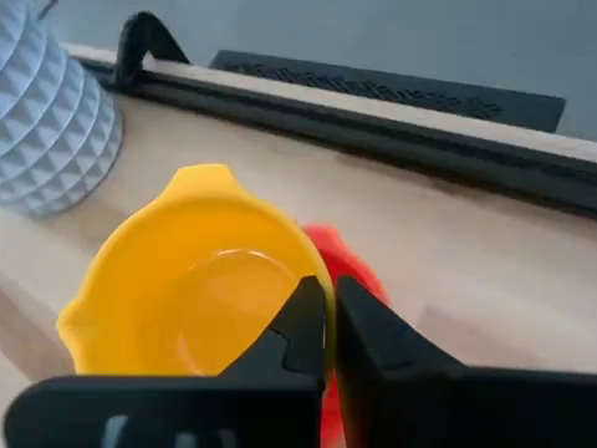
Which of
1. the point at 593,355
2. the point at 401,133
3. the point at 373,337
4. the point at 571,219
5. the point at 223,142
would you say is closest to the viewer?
the point at 373,337

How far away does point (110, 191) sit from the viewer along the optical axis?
0.316m

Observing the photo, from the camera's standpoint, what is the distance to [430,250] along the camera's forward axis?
220 millimetres

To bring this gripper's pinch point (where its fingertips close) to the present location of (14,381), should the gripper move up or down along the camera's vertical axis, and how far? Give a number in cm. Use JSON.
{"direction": "down", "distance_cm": 8.9}

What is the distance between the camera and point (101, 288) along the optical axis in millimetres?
109

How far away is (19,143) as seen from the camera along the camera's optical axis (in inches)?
10.21

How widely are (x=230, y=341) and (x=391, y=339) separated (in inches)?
2.71

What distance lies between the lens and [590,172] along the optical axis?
197mm

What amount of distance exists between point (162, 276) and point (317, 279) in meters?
0.051

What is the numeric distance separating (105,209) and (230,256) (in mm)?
221

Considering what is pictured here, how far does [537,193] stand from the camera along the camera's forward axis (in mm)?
207

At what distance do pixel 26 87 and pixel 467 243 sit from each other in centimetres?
28.2

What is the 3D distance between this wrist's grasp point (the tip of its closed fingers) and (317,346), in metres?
0.042

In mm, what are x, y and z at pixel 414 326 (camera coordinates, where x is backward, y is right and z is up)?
(-207, 59, -52)

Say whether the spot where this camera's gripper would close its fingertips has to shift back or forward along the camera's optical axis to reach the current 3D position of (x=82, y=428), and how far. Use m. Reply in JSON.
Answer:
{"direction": "back", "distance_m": 0.076}

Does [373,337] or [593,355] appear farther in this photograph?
[593,355]

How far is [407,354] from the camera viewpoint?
0.065 meters

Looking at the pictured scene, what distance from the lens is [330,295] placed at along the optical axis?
0.094 metres

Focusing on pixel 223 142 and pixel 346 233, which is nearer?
pixel 346 233

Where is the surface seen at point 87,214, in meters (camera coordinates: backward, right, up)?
(-0.311, -0.167, 0.007)

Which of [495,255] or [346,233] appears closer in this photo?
[495,255]

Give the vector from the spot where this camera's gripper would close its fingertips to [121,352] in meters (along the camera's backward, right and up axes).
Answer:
(-0.003, -0.056, -0.018)

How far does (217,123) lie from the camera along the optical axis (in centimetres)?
30.9

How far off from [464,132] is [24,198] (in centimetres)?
30.8

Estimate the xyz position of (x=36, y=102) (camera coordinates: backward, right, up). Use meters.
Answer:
(-0.256, -0.173, 0.080)

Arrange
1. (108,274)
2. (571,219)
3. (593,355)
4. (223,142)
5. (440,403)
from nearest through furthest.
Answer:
(440,403) → (108,274) → (593,355) → (571,219) → (223,142)

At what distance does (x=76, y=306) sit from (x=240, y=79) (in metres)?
0.242
